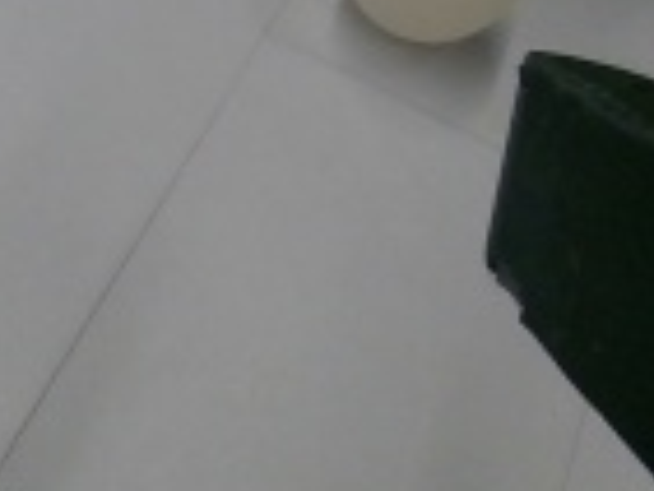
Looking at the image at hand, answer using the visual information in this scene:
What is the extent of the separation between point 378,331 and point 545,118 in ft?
0.344

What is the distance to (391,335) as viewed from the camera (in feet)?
0.684

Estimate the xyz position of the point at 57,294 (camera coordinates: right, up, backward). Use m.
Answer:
(-0.052, -0.010, -0.190)

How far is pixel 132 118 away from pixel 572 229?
0.429 ft

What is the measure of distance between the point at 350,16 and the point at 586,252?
0.522ft

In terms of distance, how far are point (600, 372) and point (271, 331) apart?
4.06 inches

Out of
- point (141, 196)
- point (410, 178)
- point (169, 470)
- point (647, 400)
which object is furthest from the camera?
point (410, 178)

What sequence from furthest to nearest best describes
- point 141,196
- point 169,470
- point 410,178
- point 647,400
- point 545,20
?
point 545,20 > point 410,178 > point 141,196 > point 169,470 > point 647,400

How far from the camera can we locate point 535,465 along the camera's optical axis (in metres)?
0.204

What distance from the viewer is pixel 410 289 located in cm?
21.5

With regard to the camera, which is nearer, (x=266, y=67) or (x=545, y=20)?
(x=266, y=67)

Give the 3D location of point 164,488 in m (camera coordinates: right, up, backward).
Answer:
(-0.029, -0.043, -0.178)

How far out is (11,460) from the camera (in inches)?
6.71

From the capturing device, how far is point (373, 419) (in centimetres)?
19.8

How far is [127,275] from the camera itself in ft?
0.644

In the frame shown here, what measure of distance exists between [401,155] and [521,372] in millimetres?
54

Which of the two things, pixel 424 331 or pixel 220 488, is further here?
pixel 424 331

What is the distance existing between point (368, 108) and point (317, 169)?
0.075 feet

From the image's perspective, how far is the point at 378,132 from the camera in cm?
23.4

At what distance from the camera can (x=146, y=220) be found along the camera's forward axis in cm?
20.4

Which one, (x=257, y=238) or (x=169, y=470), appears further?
(x=257, y=238)

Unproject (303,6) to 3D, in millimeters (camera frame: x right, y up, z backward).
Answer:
(-6, 58, -249)

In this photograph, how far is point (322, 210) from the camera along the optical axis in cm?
21.9
